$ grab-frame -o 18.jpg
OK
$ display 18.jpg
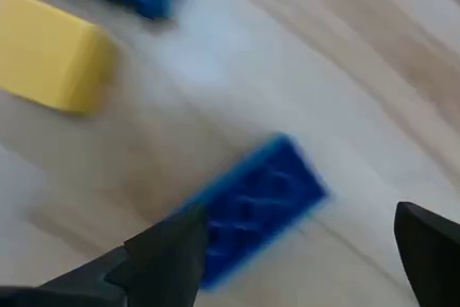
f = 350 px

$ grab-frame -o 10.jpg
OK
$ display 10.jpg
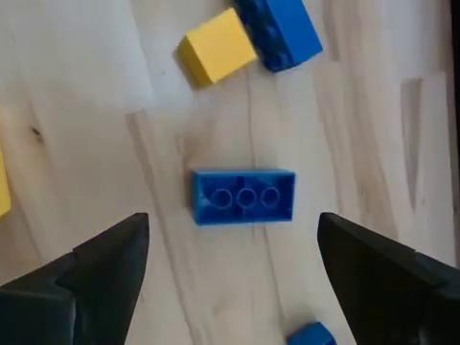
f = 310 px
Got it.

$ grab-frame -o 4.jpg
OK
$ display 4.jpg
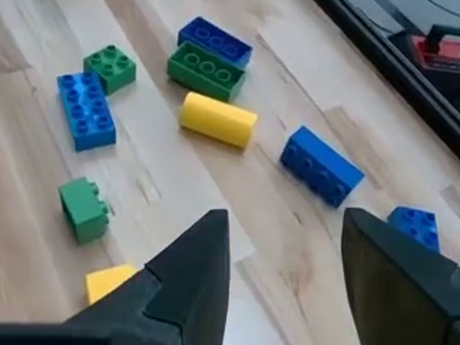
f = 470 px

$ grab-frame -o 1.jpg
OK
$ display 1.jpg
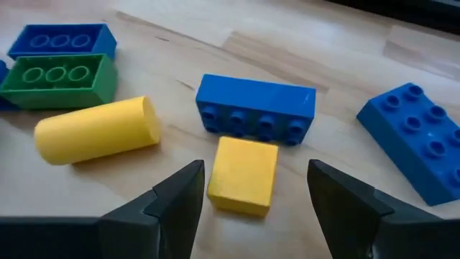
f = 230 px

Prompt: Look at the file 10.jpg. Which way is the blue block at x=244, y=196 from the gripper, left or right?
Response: right

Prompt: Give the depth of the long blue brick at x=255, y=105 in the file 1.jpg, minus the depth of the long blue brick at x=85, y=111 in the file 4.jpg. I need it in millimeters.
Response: -239 millimetres

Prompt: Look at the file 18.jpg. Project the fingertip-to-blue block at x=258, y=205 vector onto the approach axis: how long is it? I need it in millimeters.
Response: approx. 22 millimetres

